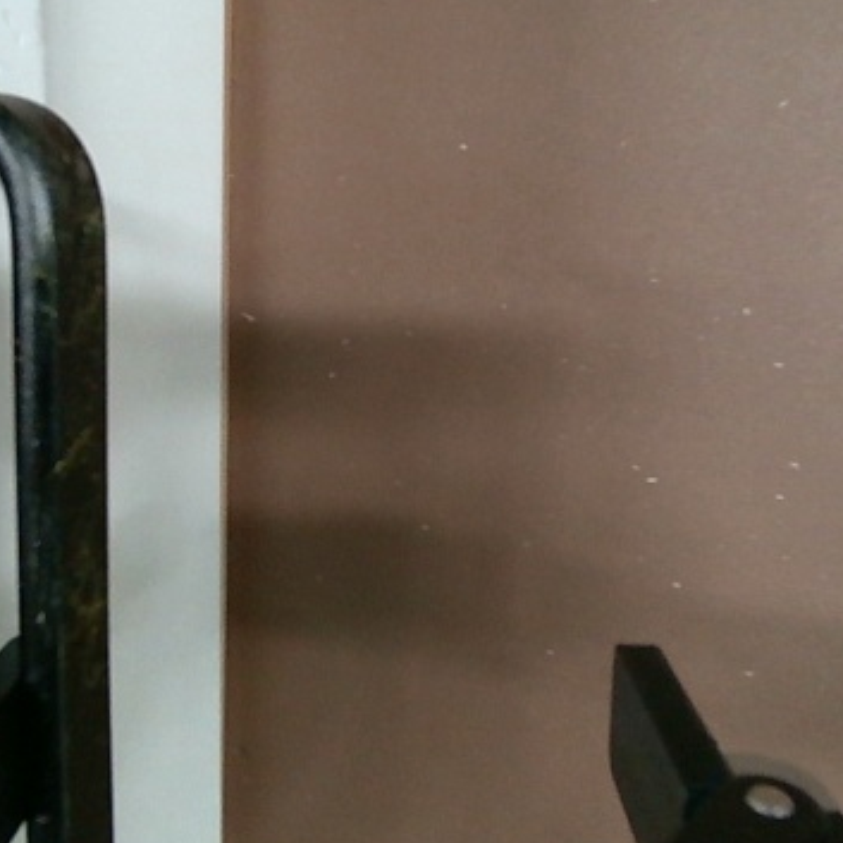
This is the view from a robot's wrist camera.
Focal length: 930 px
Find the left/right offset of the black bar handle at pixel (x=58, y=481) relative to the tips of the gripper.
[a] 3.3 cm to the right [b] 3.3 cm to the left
b
